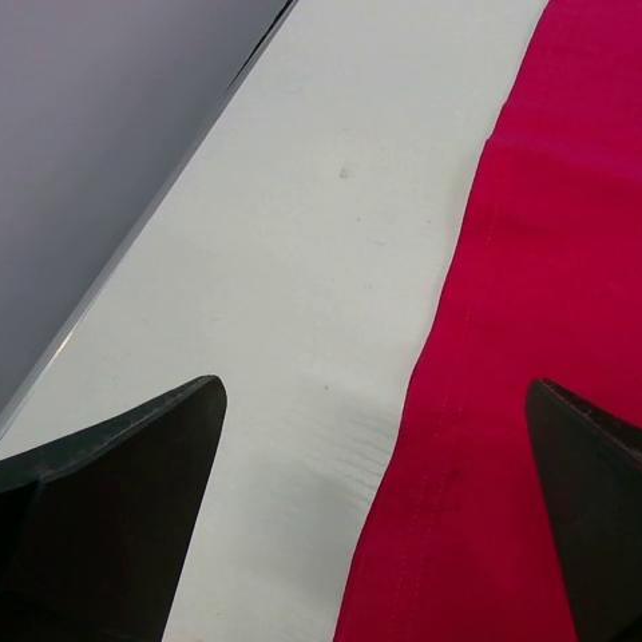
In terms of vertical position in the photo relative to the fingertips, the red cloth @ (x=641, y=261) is further up.
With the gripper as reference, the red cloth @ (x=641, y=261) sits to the right.
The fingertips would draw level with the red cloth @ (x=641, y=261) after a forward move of 0.077m.
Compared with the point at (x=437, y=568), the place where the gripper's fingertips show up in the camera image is higher.
